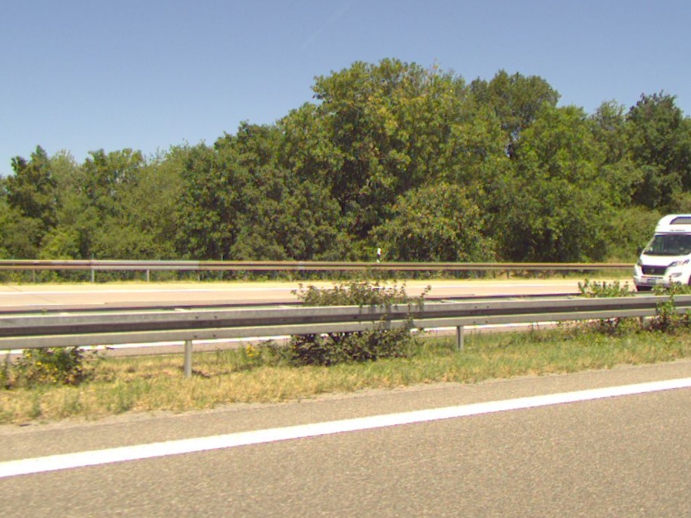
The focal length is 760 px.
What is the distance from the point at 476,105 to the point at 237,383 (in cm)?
5024

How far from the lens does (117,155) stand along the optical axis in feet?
201

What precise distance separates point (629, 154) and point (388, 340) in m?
58.0

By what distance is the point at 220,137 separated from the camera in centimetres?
6087

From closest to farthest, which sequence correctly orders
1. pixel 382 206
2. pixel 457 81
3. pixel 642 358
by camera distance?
pixel 642 358
pixel 382 206
pixel 457 81

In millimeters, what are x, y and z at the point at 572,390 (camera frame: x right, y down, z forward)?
(2222, 1245, 7733)

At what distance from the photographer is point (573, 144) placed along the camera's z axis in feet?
158

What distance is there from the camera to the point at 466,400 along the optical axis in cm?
708

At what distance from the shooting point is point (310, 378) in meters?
7.82

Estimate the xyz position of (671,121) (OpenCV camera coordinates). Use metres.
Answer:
(25.70, -10.56, 61.98)

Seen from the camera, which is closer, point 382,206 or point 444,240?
point 444,240

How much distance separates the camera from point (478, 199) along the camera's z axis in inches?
2085

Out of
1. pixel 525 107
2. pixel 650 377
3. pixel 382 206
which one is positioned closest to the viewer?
pixel 650 377

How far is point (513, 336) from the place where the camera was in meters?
10.9

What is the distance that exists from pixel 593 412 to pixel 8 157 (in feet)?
220

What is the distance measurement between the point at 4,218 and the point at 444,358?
199 feet

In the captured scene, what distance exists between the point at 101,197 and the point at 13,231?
27.2 ft

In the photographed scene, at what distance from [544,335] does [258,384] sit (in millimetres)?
5145

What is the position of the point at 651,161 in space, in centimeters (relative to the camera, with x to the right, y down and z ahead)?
(2327, -719, 5979)

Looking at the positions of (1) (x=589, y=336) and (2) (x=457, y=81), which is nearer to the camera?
(1) (x=589, y=336)

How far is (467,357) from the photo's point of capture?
30.3 feet

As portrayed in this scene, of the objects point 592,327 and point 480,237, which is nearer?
point 592,327

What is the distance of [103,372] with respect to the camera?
772 centimetres
